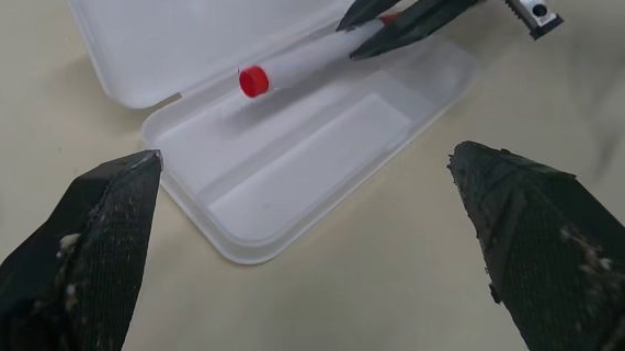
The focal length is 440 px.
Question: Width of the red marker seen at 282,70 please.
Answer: It's about 1.5 cm across.

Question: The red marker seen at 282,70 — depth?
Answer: Roughly 21.6 cm.

